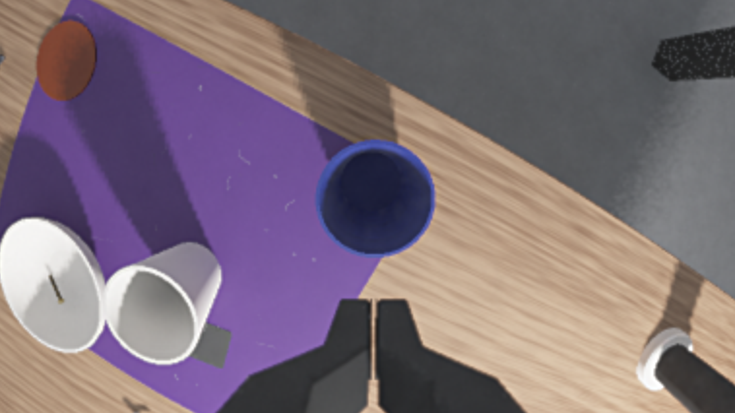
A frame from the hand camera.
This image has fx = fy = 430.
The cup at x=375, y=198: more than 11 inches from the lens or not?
Yes
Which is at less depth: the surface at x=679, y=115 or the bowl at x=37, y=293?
bowl at x=37, y=293
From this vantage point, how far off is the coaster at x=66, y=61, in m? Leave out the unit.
0.37
